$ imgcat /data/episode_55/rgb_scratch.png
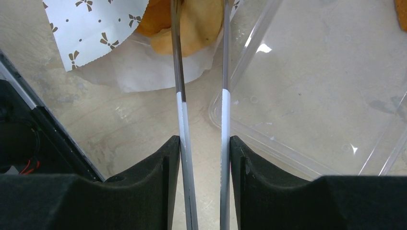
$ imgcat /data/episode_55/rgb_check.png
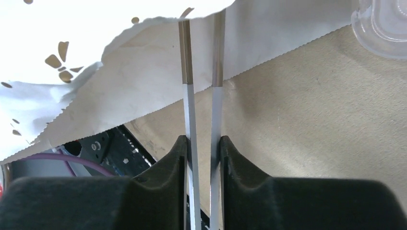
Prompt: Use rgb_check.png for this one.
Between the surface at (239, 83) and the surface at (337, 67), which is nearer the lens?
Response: the surface at (337, 67)

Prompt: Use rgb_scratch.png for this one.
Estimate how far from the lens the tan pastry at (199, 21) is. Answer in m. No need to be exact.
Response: 0.23 m

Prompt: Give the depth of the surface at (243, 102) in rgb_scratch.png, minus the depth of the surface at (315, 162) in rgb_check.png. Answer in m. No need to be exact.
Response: 0.13 m

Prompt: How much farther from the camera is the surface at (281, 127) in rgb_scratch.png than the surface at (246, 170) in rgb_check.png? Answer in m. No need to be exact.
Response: 0.21 m

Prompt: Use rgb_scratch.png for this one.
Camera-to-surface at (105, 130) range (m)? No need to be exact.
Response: 0.31 m

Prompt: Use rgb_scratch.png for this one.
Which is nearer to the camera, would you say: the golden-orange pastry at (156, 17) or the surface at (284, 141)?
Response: the golden-orange pastry at (156, 17)

